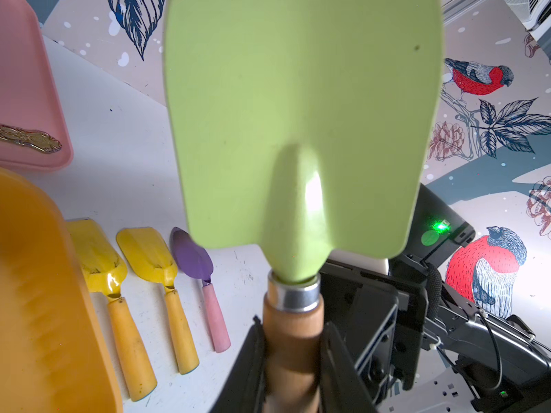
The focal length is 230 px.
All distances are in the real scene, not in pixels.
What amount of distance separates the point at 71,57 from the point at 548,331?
1181mm

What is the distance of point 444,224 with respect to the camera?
0.17 meters

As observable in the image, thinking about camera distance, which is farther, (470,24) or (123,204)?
(470,24)

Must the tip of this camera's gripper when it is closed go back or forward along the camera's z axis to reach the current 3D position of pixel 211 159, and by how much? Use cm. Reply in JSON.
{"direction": "back", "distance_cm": 3.7}

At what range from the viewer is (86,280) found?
256mm

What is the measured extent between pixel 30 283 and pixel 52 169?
13.1 cm

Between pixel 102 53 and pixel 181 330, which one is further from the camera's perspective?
pixel 102 53

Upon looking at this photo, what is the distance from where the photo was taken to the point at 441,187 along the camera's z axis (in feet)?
2.16

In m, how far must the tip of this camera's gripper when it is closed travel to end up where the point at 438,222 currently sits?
0.14

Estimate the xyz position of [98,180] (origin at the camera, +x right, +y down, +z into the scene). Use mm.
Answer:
(-245, -34, 342)

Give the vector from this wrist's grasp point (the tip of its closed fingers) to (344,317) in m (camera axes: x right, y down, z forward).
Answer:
(0.031, 0.008, 0.030)

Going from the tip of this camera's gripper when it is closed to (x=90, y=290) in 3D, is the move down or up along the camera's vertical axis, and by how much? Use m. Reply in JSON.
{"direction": "down", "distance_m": 0.033}

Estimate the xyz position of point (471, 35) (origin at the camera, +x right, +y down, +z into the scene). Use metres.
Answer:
(0.588, -0.478, 0.637)

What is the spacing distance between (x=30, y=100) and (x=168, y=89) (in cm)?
38.3

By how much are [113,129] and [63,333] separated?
1.001 ft

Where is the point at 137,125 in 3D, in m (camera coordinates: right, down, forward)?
(-0.259, -0.144, 0.459)

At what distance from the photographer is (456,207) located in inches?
25.36

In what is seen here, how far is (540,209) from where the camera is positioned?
0.57 m

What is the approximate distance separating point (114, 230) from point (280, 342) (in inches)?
13.24

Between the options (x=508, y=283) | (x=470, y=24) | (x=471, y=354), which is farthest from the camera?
(x=470, y=24)

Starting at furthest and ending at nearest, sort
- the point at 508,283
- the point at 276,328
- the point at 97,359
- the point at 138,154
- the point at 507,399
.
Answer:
the point at 508,283, the point at 138,154, the point at 507,399, the point at 97,359, the point at 276,328

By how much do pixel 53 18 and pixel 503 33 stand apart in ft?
3.42

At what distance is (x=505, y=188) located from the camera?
0.60 m

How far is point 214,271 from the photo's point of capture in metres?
0.47

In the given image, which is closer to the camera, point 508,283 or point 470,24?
point 508,283

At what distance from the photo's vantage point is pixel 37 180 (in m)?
0.28

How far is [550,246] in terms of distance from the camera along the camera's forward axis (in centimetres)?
55.9
